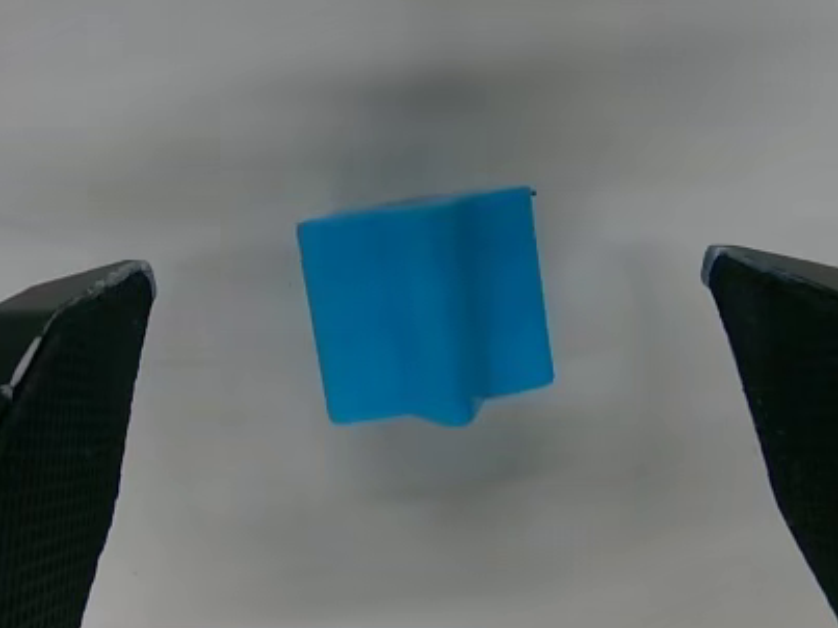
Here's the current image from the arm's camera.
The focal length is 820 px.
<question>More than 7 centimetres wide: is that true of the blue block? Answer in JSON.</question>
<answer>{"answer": false}</answer>
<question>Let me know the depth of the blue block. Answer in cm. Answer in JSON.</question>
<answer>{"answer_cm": 10.5}</answer>
